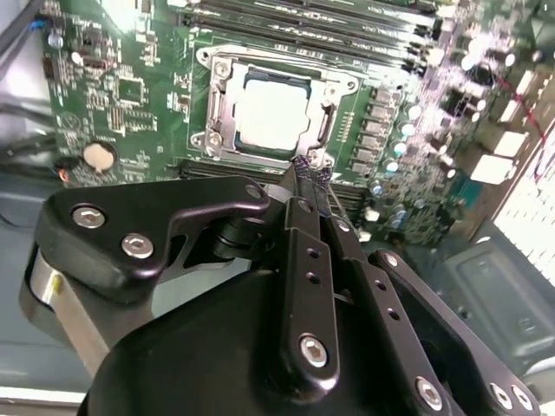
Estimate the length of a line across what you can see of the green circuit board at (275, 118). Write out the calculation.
Actual size ≈ 28.5 cm
Edges: (54, 114), (475, 122)
Size in pixels = √((475 − 54)² + (122 − 114)²) = 421 px
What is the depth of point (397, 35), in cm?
20.3
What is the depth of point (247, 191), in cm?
11.1
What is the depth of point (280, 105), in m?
0.218
